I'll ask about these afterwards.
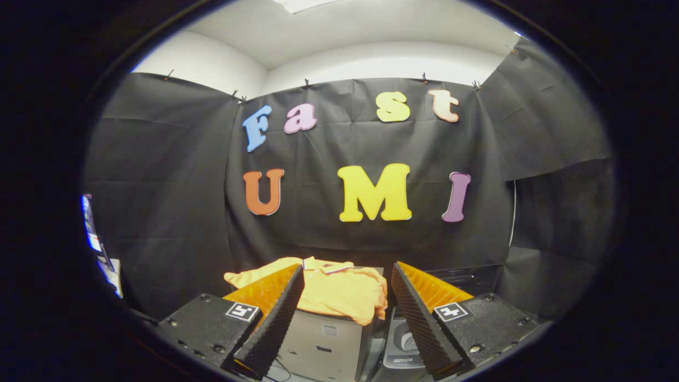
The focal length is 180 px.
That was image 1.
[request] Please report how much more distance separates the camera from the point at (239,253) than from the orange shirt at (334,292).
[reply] around 685 mm
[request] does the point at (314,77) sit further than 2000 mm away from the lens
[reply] nope
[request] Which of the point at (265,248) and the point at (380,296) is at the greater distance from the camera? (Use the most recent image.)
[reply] the point at (265,248)
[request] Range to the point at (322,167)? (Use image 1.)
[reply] around 950 mm
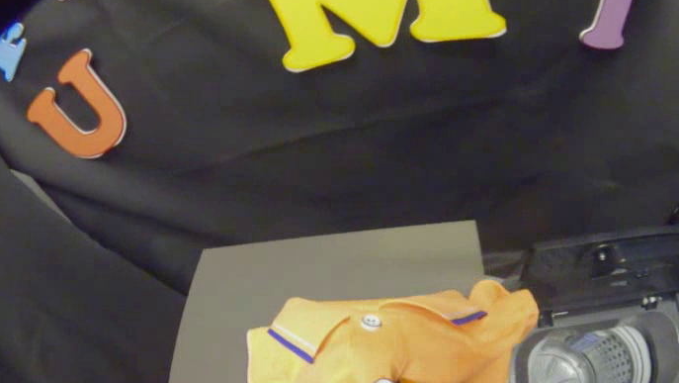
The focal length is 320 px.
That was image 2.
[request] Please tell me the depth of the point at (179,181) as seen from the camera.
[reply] around 743 mm
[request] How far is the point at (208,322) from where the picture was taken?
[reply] around 329 mm
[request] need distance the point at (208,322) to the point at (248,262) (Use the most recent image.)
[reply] around 102 mm
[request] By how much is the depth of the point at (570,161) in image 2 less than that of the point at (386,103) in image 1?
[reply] 191 mm
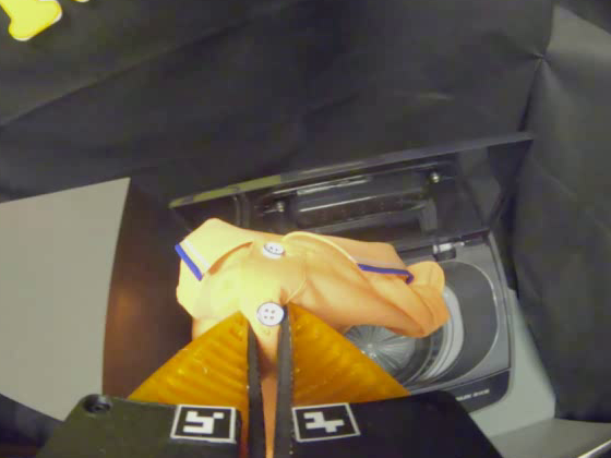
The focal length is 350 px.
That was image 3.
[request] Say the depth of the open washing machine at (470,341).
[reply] around 451 mm
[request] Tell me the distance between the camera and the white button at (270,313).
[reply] around 131 mm
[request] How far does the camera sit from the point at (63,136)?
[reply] around 657 mm
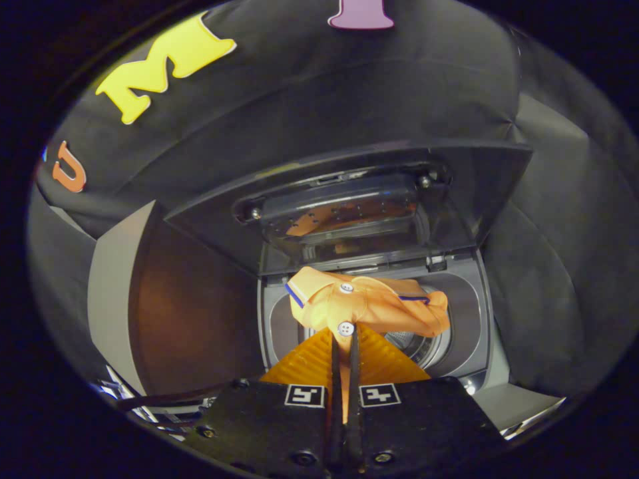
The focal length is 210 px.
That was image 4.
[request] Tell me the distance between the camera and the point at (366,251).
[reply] around 275 mm
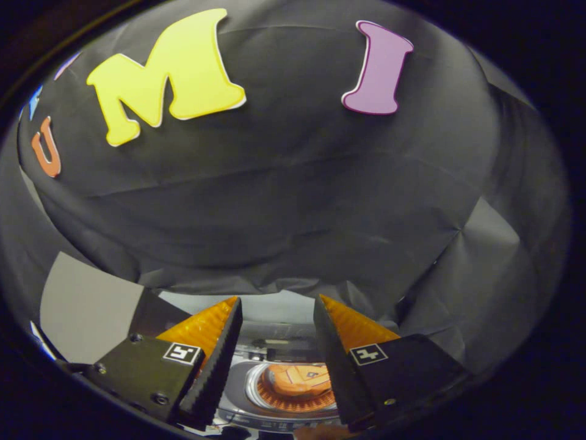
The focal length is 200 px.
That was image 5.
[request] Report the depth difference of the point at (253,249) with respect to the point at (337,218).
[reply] around 109 mm
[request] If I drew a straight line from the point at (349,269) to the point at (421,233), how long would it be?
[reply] around 396 mm
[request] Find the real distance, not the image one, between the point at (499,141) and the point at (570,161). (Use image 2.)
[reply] around 248 mm
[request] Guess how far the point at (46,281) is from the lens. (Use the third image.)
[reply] around 299 mm
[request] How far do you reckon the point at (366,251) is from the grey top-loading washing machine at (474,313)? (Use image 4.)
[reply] around 199 mm
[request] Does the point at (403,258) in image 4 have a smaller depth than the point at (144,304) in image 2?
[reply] yep
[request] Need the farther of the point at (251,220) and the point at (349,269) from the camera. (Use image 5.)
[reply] the point at (349,269)
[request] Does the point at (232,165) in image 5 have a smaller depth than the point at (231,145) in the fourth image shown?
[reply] yep
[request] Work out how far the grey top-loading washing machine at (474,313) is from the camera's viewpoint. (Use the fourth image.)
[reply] around 235 mm
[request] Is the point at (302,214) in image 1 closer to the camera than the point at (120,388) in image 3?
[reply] nope
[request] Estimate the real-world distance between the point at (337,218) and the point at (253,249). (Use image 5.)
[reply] around 345 mm
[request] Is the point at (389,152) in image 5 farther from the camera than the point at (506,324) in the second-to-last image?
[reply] nope
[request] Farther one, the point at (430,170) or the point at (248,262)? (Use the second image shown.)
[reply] the point at (430,170)
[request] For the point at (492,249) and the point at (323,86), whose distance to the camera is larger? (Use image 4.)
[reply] the point at (492,249)
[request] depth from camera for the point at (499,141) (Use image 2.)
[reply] around 665 mm
